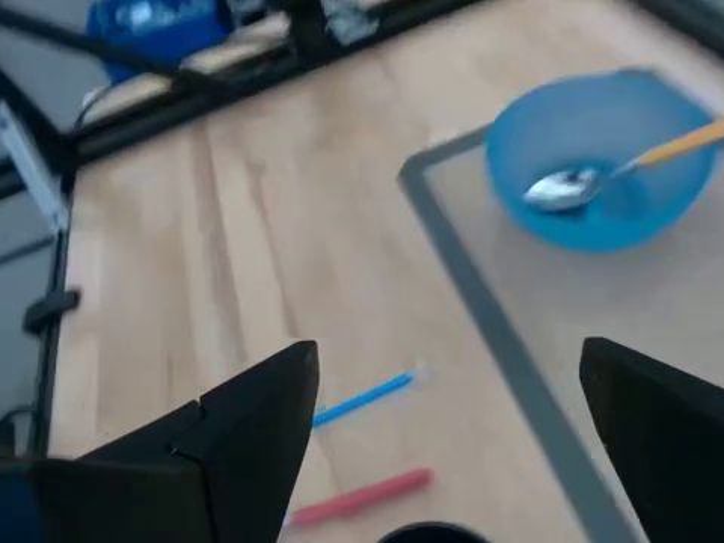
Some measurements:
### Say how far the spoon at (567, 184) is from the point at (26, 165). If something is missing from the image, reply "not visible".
about 59.6 centimeters

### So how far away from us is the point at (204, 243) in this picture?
about 52.3 centimeters

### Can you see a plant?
no

